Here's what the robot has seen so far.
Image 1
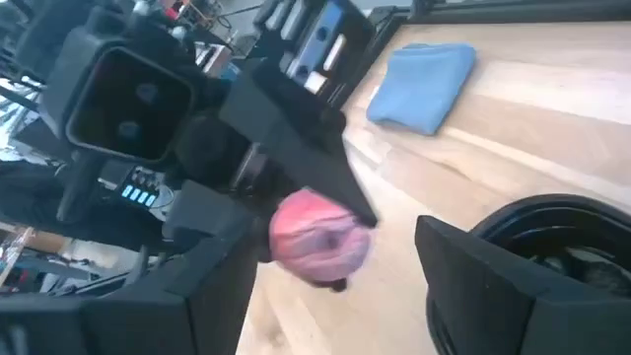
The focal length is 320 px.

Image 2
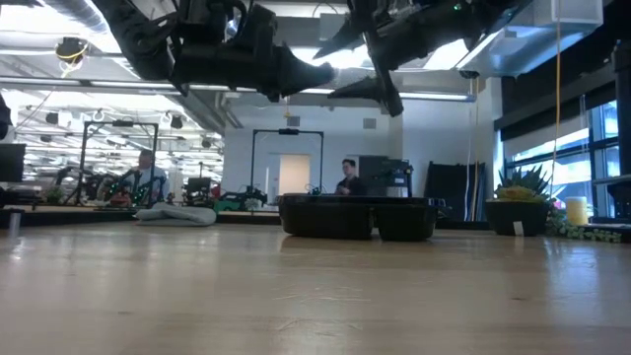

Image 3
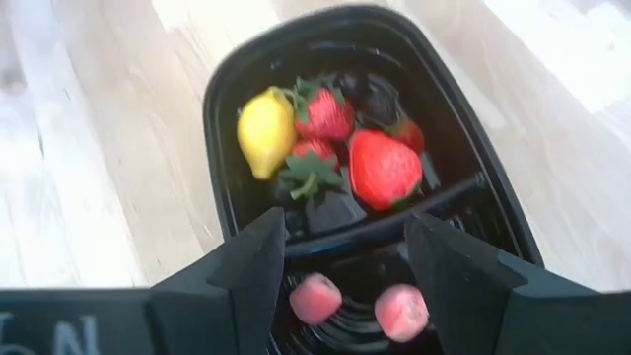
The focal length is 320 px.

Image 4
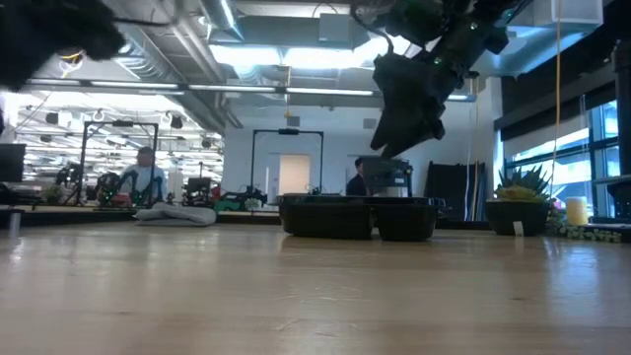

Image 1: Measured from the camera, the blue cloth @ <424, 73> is 432 millimeters away.
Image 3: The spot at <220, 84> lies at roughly 215 millimeters from the camera.
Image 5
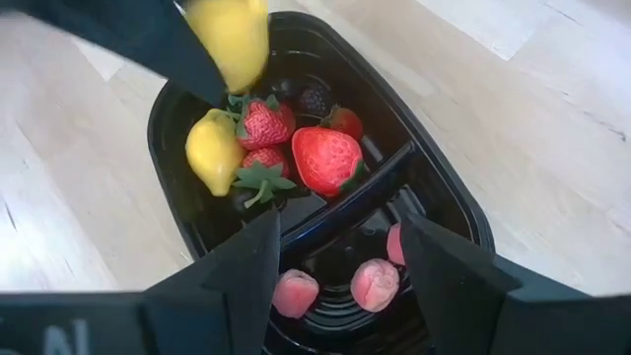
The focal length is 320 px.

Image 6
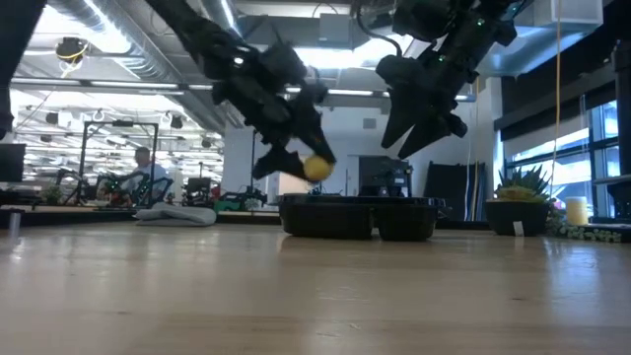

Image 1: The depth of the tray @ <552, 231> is 239 millimeters.
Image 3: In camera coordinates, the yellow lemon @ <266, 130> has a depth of 212 millimeters.
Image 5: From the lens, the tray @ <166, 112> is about 228 millimeters away.
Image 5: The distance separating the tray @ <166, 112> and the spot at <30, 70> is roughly 236 millimeters.
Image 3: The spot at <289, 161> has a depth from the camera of 207 millimeters.
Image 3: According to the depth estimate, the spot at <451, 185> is 194 millimeters from the camera.
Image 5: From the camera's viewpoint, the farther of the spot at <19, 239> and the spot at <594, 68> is the spot at <19, 239>.
